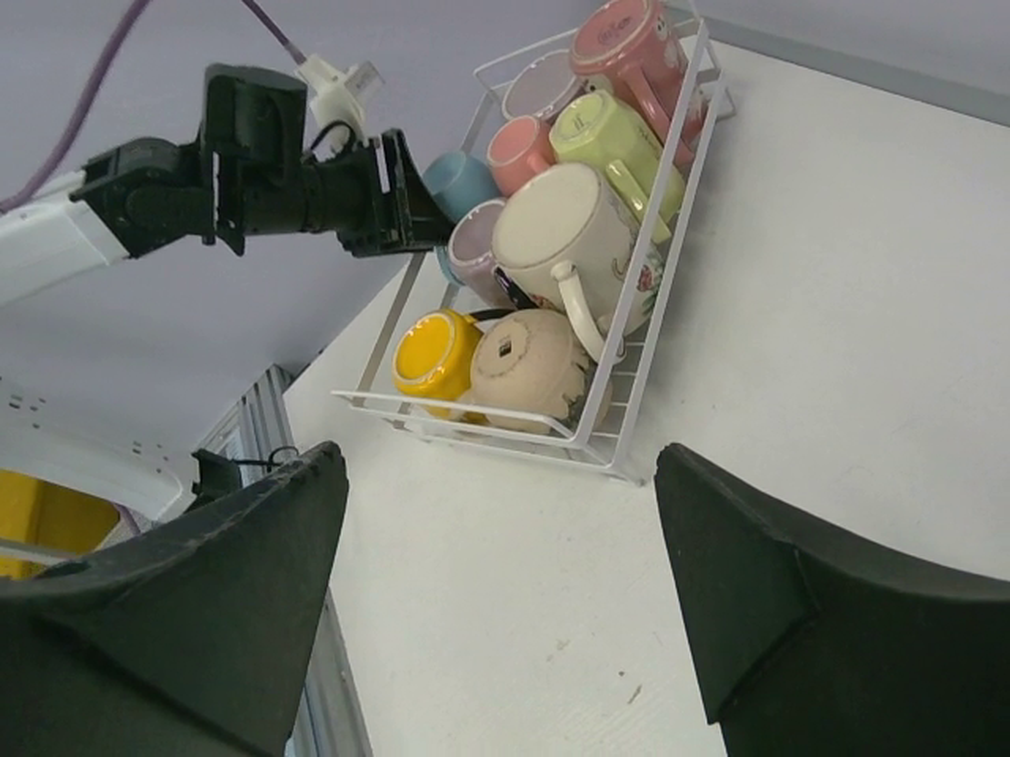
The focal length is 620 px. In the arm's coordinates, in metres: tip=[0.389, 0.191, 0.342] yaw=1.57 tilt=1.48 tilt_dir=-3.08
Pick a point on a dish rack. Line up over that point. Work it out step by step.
Dish rack: pixel (565, 442)
Spot straight below the gripper: (808, 648)
Error right in the image: about -0.103 m
Error up in the image: about 0.129 m
Image right, in the arm's axes = (cos(yaw), sin(yaw)) = (cos(1.57), sin(1.57)) = (0.001, 1.000)
Image up, in the arm's axes = (-sin(yaw), cos(yaw)) = (-1.000, 0.001)
Move = error right * image right + error up * image up = -0.103 * (0.001, 1.000) + 0.129 * (-1.000, 0.001) = (-0.129, -0.103) m
Target = tip + move = (0.389, 0.191) + (-0.129, -0.103) = (0.260, 0.088) m
Distance to move = sqrt((-0.129)^2 + (-0.103)^2) = 0.165 m
Lined up already (within 0.02 m)? 0.165 >= 0.02, so no
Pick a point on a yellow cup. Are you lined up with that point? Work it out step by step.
Yellow cup: pixel (433, 358)
Spot straight below the gripper: (808, 648)
Error right in the image: about -0.207 m
Error up in the image: about 0.226 m
Image right, in the arm's axes = (cos(yaw), sin(yaw)) = (cos(1.57), sin(1.57)) = (0.001, 1.000)
Image up, in the arm's axes = (-sin(yaw), cos(yaw)) = (-1.000, 0.001)
Move = error right * image right + error up * image up = -0.207 * (0.001, 1.000) + 0.226 * (-1.000, 0.001) = (-0.226, -0.207) m
Target = tip + move = (0.389, 0.191) + (-0.226, -0.207) = (0.163, -0.016) m
Distance to move = sqrt((-0.226)^2 + (-0.207)^2) = 0.306 m
Lined up (within 0.02 m)? 0.306 >= 0.02, so no
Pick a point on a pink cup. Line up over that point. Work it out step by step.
Pink cup: pixel (521, 153)
Spot straight below the gripper: (808, 648)
Error right in the image: about -0.103 m
Error up in the image: about 0.390 m
Image right, in the arm's axes = (cos(yaw), sin(yaw)) = (cos(1.57), sin(1.57)) = (0.001, 1.000)
Image up, in the arm's axes = (-sin(yaw), cos(yaw)) = (-1.000, 0.001)
Move = error right * image right + error up * image up = -0.103 * (0.001, 1.000) + 0.390 * (-1.000, 0.001) = (-0.390, -0.103) m
Target = tip + move = (0.389, 0.191) + (-0.390, -0.103) = (-0.001, 0.088) m
Distance to move = sqrt((-0.390)^2 + (-0.103)^2) = 0.403 m
Lined up already (within 0.02 m)? 0.403 >= 0.02, so no
